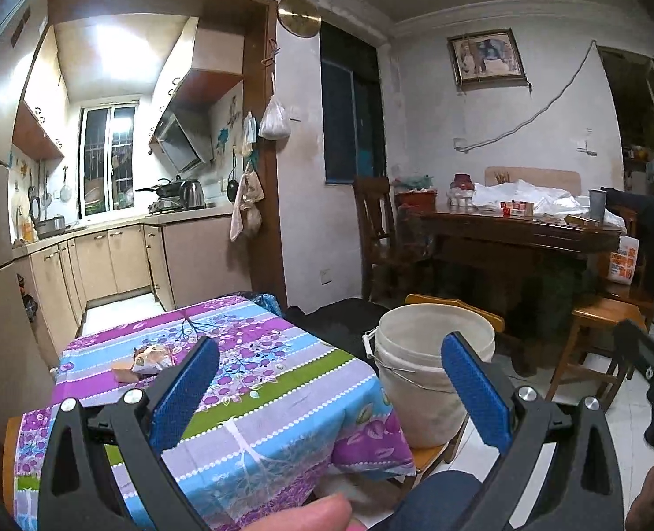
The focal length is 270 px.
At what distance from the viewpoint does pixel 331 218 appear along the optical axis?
5.513 ft

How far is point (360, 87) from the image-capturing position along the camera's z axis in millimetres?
1880

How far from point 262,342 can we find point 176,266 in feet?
3.442

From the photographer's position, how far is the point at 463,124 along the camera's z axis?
1.748 metres

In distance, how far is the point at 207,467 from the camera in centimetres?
23.4

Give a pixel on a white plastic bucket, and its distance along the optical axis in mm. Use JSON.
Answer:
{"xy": [422, 369], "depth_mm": 409}

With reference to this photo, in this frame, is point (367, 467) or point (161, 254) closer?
point (367, 467)

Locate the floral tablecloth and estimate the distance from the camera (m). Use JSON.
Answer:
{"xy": [258, 395], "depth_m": 0.378}

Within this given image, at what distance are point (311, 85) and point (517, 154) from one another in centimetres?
152.6

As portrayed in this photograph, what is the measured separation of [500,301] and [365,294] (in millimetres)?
1004

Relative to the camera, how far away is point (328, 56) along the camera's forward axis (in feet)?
5.236

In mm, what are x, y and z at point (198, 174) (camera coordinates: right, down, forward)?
(-1169, -822, 2159)

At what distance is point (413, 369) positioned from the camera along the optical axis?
0.417 m

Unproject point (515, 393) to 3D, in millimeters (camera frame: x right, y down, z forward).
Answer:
(59, 41, 62)

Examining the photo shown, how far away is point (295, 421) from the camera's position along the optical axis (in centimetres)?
32.6

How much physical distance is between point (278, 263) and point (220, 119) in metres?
1.246

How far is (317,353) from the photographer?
498 mm

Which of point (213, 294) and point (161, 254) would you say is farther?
point (213, 294)

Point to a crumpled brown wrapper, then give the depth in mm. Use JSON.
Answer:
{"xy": [152, 357], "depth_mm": 401}

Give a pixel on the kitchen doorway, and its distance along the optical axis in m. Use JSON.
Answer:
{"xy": [122, 246], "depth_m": 2.194}

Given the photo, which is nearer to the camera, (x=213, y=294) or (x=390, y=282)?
(x=213, y=294)
